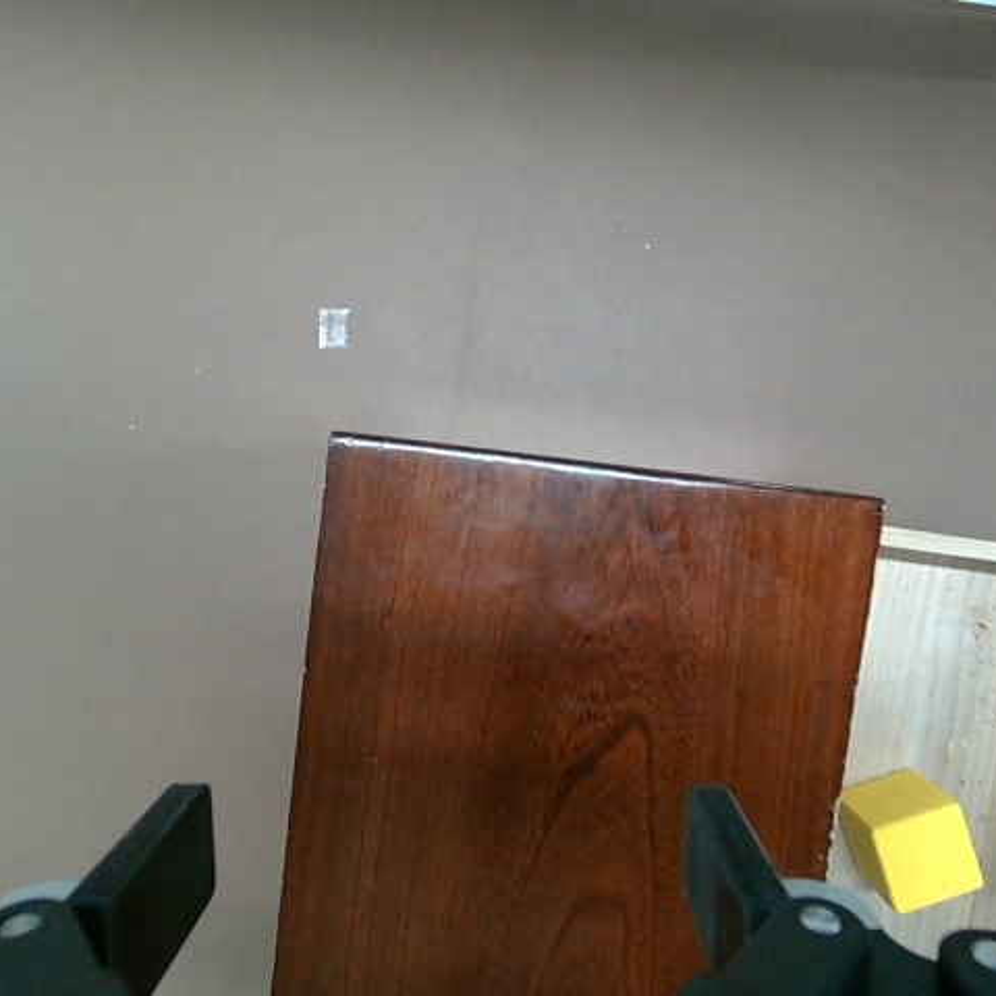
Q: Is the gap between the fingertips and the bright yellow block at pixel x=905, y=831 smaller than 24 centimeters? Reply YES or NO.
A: NO
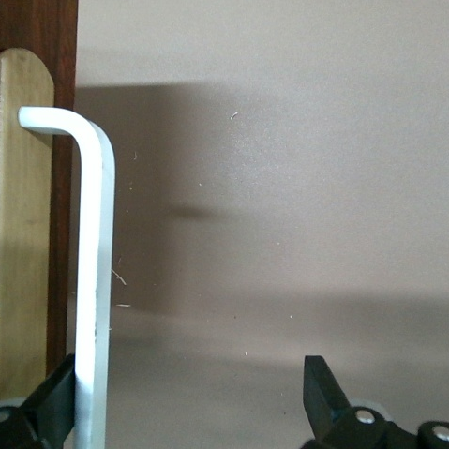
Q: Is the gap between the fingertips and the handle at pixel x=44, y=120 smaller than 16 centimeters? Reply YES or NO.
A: YES
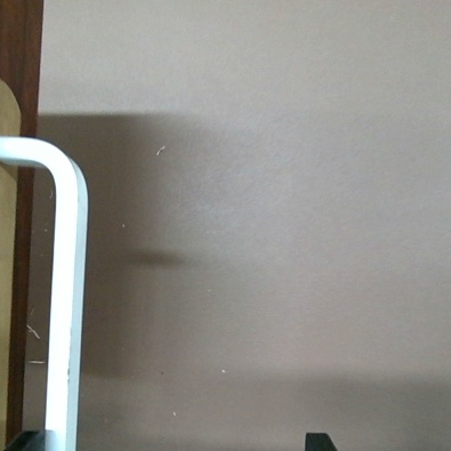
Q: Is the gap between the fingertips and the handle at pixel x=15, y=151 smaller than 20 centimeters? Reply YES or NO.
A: YES
